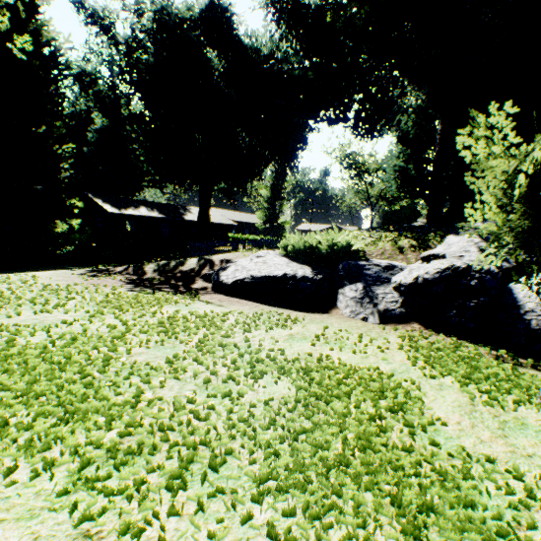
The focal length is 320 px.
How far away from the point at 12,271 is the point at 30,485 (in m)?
16.8

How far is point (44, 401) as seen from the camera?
3.40 metres

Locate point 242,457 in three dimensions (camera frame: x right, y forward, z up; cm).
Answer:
(-25, 283, -173)

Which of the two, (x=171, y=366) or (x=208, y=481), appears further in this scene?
(x=171, y=366)

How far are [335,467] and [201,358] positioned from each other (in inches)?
106

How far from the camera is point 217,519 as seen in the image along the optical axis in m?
2.16

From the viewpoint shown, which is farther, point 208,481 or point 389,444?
point 389,444

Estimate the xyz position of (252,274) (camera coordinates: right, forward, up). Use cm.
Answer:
(-54, 963, -15)

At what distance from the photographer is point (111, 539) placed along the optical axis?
199 centimetres

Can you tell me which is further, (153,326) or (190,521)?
(153,326)

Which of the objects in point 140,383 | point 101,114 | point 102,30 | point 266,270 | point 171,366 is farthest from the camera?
point 101,114

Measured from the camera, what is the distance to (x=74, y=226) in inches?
1272

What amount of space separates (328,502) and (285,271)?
731cm

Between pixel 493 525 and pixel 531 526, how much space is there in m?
0.29

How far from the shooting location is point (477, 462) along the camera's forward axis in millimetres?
2999

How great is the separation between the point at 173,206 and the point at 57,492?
5101cm

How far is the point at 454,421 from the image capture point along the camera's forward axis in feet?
12.2

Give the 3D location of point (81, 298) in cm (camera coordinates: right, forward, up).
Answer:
(-478, 800, -72)

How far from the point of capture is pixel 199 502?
228 cm

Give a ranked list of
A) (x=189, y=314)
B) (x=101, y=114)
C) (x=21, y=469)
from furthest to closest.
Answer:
1. (x=101, y=114)
2. (x=189, y=314)
3. (x=21, y=469)

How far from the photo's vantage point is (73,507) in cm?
216

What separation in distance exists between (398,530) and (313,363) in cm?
293

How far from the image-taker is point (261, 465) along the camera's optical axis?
8.99 ft
